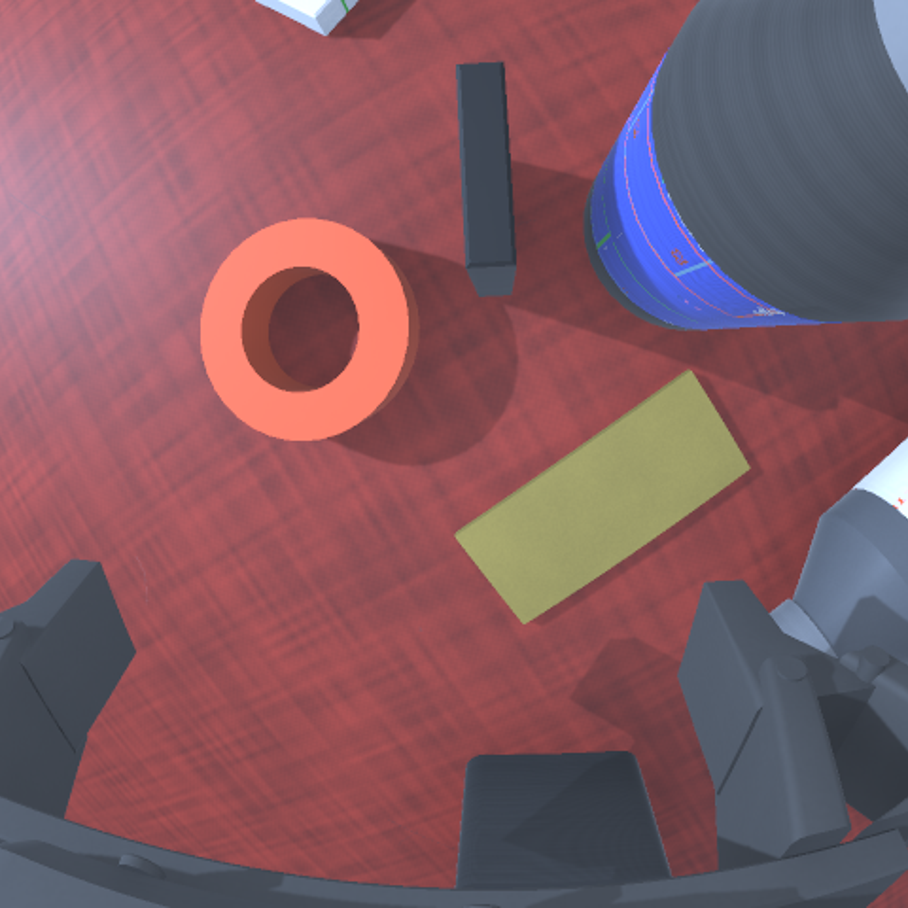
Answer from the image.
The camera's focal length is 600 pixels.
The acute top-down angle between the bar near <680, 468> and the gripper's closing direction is 37°.
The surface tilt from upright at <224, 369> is 90°.
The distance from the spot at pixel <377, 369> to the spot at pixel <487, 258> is 2.2 in.
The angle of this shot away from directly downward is 11°.
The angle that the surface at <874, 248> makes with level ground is 59°.
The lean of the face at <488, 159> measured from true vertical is 90°.
